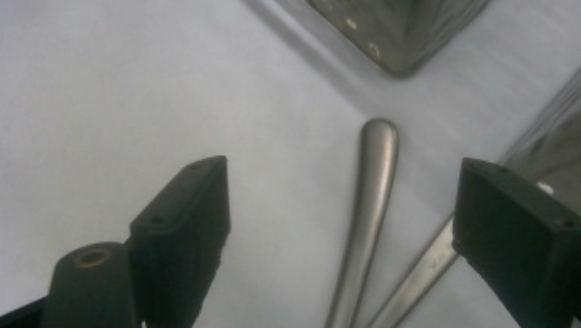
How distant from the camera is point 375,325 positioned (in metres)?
0.15

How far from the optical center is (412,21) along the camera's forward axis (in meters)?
0.13

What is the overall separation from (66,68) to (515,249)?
226 mm

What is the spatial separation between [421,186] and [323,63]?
77mm

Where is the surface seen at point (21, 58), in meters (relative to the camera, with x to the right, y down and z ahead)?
(-0.151, -0.060, 0.212)

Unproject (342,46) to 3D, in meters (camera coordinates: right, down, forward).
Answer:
(0.026, -0.060, 0.185)

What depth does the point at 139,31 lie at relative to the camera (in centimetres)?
20.5

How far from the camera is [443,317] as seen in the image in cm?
15.0

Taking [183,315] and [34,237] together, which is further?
[34,237]

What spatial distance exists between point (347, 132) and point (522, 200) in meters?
0.11

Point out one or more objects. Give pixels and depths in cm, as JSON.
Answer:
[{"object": "fork", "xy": [365, 213], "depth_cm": 16.2}]

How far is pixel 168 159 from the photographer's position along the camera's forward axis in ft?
0.60

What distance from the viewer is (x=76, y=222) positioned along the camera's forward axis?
0.601 ft

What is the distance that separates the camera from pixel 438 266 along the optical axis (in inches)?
6.05

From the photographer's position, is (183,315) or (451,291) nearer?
(183,315)

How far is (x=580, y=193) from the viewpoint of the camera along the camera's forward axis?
106 millimetres

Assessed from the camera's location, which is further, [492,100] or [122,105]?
[122,105]

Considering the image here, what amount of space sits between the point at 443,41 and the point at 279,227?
11.5 centimetres
